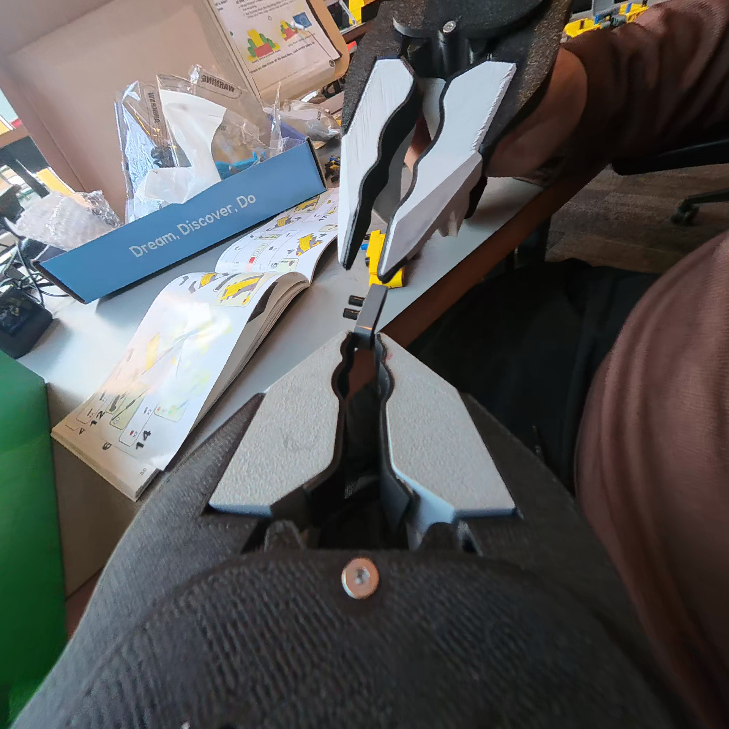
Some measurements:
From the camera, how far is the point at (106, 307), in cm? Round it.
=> 35 cm.
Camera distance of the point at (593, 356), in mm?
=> 234 mm.
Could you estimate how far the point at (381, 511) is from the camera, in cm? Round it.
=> 14 cm.
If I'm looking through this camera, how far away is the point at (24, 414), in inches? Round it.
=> 9 in.
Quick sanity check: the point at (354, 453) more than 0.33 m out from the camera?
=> Nope.
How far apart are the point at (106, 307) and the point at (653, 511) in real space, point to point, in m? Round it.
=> 0.49 m.
